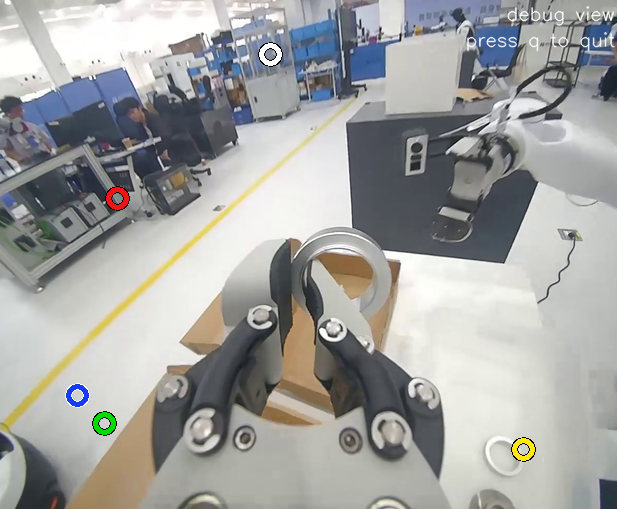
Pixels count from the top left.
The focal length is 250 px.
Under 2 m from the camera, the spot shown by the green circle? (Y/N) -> Y
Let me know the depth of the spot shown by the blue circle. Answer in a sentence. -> It's about 1.22 m away.
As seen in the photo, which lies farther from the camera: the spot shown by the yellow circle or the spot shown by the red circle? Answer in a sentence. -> The spot shown by the red circle sits farther back.
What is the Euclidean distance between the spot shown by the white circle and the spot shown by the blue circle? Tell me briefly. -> Approximately 6.10 m.
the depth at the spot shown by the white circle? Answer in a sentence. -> It's about 4.96 m away.
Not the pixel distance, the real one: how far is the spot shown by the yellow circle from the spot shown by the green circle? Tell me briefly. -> Just about 1.63 m.
